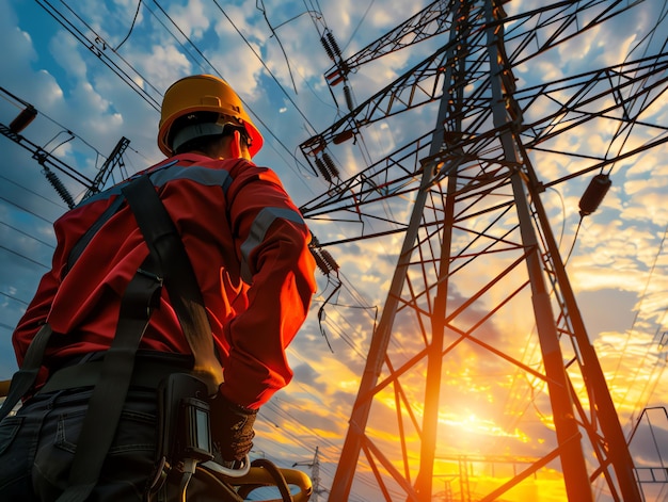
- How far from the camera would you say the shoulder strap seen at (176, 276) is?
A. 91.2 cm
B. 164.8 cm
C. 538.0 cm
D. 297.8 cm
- A. 91.2 cm
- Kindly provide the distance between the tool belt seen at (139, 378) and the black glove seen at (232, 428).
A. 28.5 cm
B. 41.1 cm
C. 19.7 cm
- C. 19.7 cm
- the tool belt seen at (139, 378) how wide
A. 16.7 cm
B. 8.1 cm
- B. 8.1 cm
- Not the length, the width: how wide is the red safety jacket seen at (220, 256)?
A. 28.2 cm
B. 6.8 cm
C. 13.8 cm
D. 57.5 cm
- D. 57.5 cm
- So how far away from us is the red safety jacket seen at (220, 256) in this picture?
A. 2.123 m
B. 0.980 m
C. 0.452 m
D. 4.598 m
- B. 0.980 m
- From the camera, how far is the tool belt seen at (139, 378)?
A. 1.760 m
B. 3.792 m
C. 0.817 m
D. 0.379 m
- C. 0.817 m
